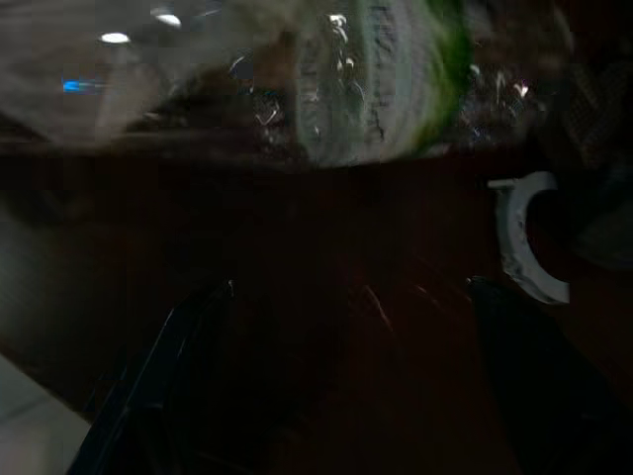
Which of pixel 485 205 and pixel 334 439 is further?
pixel 485 205

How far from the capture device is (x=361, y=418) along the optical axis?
5.47 inches

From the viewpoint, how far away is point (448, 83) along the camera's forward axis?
0.13m

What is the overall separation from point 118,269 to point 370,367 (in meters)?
0.09

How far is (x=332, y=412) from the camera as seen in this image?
136mm

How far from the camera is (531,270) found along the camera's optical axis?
178 mm

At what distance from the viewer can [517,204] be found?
7.19 inches

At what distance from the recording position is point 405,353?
15.3 centimetres

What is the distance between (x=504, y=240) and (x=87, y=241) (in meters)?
0.17

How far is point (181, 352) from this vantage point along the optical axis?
7.4 cm

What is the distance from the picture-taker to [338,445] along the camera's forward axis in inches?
5.24

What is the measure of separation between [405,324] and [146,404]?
0.367 feet

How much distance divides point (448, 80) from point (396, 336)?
0.09 metres

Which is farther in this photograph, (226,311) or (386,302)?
(386,302)

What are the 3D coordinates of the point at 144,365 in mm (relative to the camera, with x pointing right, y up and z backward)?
(-31, -24, -72)

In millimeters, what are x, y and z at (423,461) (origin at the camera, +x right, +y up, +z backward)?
(37, -80, -139)

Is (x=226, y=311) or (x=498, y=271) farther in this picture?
(x=498, y=271)

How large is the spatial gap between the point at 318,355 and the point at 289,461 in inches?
1.33

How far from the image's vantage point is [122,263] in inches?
4.96

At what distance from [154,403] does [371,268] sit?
0.352ft

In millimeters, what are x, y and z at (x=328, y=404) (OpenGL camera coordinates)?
(4, -59, -137)
